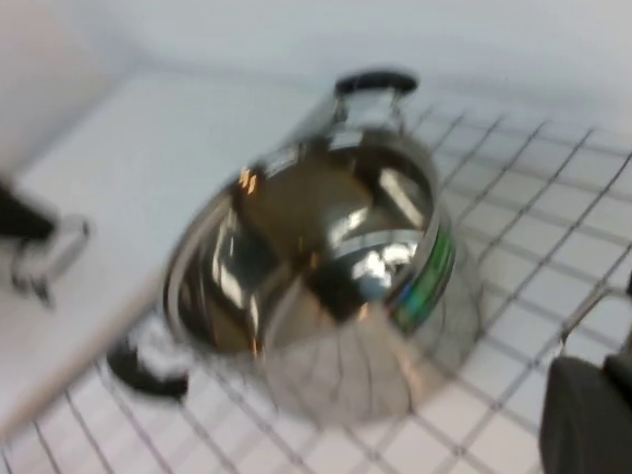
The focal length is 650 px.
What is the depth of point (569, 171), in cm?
57.9
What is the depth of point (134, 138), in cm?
114.0
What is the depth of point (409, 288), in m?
0.408
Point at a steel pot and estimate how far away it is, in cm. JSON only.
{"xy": [323, 280], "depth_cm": 61.1}
